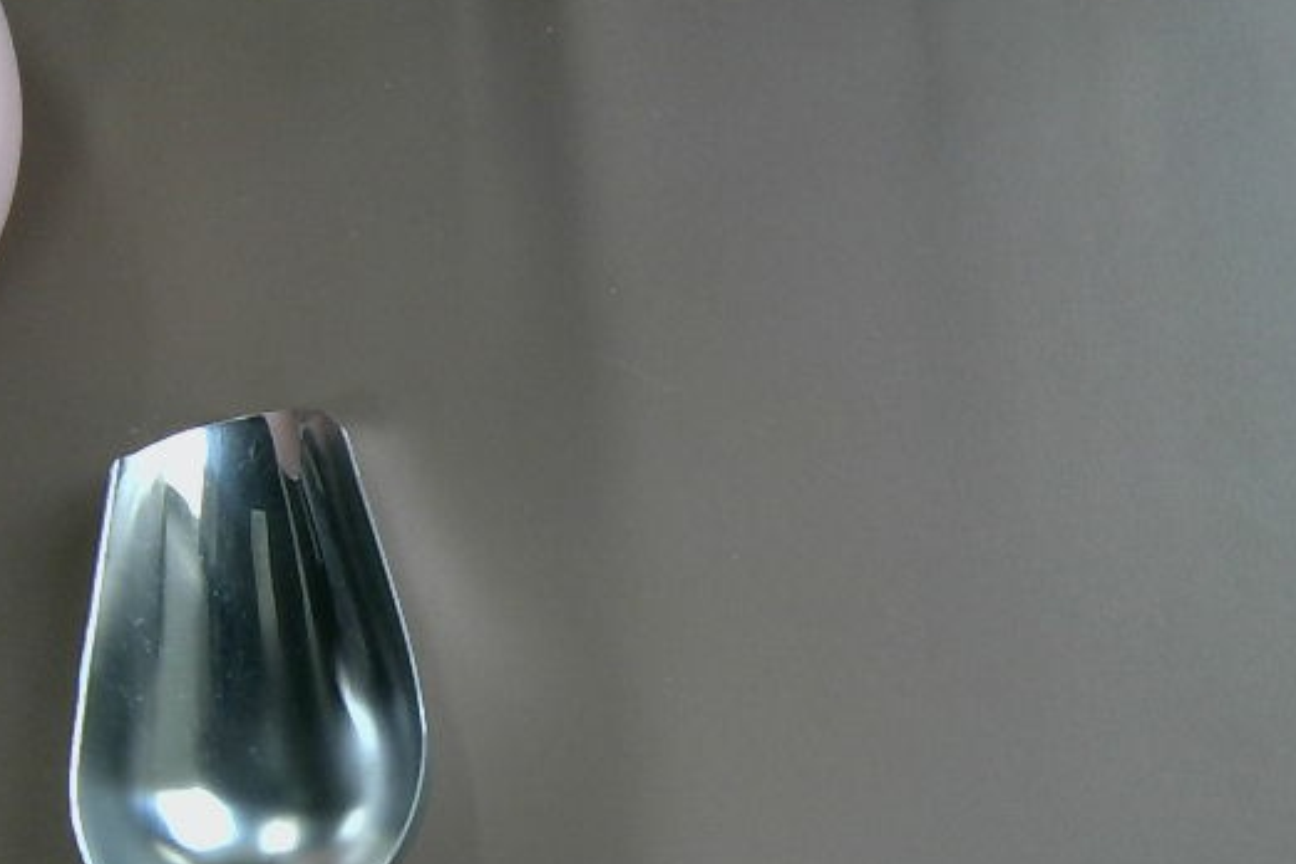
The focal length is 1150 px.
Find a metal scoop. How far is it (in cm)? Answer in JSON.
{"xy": [249, 711], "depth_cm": 31.7}
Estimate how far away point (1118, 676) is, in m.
0.326
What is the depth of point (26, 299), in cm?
34.9
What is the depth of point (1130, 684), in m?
0.326
